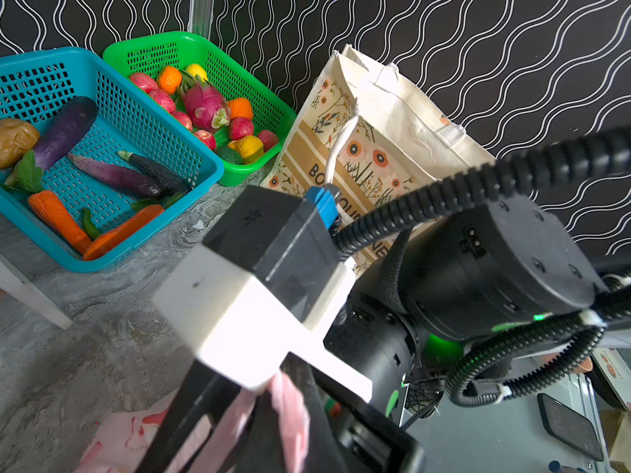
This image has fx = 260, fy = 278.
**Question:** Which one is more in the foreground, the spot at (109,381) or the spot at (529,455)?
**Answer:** the spot at (109,381)

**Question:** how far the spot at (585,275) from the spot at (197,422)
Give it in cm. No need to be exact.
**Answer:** approx. 16 cm

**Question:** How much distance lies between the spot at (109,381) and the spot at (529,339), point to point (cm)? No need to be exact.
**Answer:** approx. 44 cm

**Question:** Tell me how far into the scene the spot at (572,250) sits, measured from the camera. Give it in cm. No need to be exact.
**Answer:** approx. 13 cm

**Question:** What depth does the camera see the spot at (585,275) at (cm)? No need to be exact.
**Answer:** approx. 13 cm

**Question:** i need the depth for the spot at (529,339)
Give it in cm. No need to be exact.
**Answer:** approx. 13 cm

